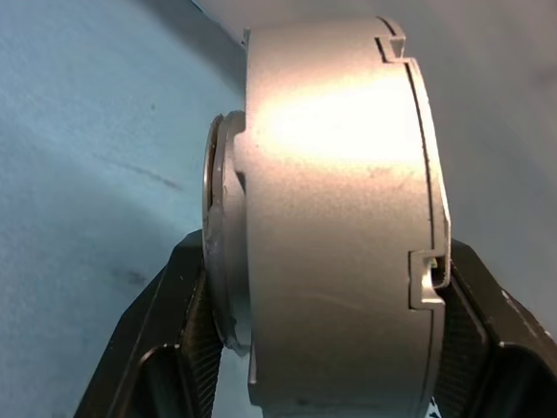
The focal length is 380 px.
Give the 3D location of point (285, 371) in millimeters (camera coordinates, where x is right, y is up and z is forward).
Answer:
(1, -28, 66)

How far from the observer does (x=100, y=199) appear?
17.1 cm

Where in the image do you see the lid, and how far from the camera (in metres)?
(433,231), 0.064 metres

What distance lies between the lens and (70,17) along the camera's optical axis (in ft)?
0.84

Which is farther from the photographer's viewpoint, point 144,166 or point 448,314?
point 144,166

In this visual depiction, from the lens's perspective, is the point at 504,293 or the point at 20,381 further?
the point at 20,381

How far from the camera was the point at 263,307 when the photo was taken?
63 millimetres

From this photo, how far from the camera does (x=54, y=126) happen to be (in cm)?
18.1

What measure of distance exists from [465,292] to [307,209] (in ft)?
0.11

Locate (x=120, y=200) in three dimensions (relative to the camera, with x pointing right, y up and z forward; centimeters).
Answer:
(-7.5, 0.4, 18.0)

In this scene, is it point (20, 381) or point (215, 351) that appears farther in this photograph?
point (20, 381)

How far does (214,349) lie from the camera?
79mm

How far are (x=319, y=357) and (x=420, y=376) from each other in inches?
0.76

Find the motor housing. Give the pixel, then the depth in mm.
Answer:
(334, 223), 62 mm

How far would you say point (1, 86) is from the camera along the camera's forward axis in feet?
0.57

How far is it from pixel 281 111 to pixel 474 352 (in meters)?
0.05

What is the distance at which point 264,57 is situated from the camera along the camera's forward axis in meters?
0.08

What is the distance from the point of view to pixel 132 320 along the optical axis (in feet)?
0.22

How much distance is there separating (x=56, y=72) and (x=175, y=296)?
0.653ft
